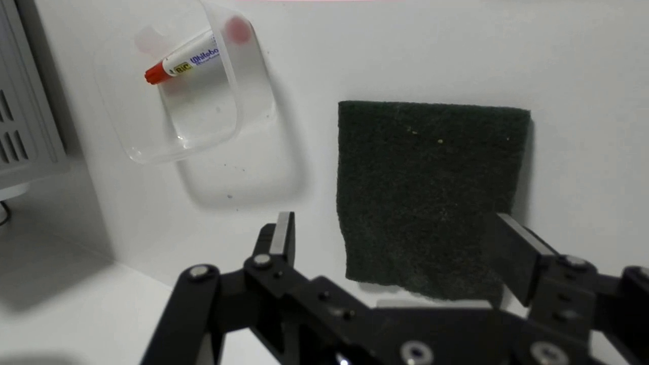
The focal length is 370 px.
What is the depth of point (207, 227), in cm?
41.9
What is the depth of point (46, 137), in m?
0.487
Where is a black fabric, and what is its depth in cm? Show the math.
Location: (431, 155)
Endpoints: (337, 196), (511, 206)
Size in the image = √((511 − 337)² + (206 − 196)²) = 174 px
Real size ≈ 11.9 cm
Depth = focal length × real size ÷ size in the image = 370 × 11.9 ÷ 174 = 25.3 cm
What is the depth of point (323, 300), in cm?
9.2
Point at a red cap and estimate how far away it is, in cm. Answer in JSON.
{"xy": [156, 75], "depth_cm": 35.1}
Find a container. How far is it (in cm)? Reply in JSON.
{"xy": [176, 117], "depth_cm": 38.0}
